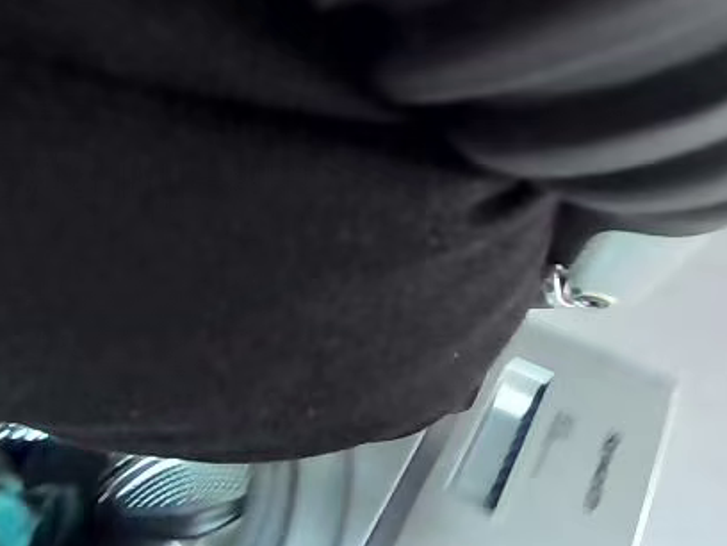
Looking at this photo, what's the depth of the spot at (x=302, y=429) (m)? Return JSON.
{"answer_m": 0.105}
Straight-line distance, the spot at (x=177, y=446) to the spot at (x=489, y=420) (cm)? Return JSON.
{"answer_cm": 27.6}
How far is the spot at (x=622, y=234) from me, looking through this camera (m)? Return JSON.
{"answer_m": 0.105}
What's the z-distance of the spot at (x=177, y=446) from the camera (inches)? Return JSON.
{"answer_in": 3.9}
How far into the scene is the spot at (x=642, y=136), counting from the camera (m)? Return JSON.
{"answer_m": 0.064}
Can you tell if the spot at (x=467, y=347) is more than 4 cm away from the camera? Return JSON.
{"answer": true}
